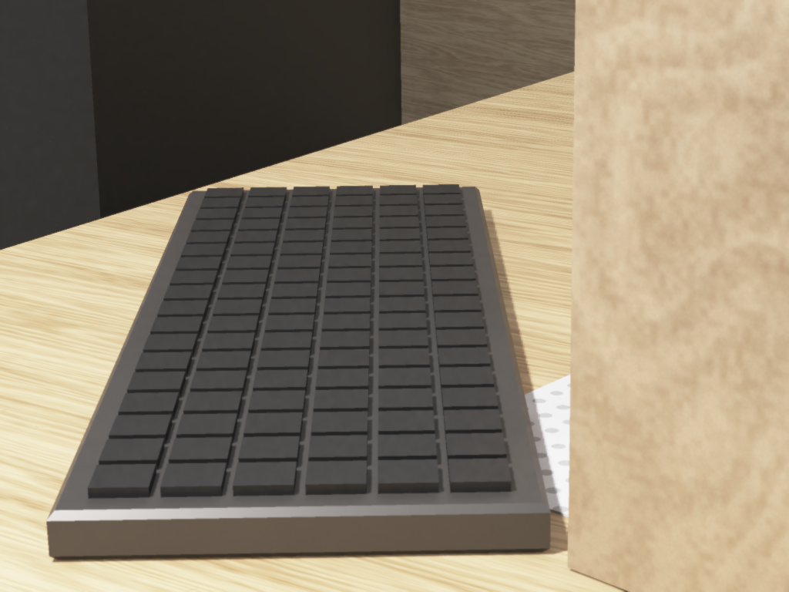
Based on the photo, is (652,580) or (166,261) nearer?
(652,580)

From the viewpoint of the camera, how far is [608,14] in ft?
1.353

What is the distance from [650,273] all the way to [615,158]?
28mm

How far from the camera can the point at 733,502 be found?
0.417 m

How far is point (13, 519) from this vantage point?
0.496 m

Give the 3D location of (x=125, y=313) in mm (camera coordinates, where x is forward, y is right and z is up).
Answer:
(678, -101, -7)

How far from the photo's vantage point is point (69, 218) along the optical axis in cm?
171.2

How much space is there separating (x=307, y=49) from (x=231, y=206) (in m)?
3.700

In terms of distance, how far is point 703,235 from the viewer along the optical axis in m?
0.407

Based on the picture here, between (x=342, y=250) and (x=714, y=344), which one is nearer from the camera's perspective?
(x=714, y=344)

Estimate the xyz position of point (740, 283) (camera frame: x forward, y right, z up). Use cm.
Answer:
(40.2, 7.7, 0.3)

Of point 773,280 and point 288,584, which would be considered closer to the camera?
point 773,280

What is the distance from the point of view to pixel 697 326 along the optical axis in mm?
413

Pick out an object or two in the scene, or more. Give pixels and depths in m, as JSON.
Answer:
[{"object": "keyboard", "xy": [312, 389], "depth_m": 0.552}]

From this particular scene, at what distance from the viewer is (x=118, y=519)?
0.465 m

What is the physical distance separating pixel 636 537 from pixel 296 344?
17.6cm

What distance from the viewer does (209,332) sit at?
600 millimetres

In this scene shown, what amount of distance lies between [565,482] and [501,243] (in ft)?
0.865
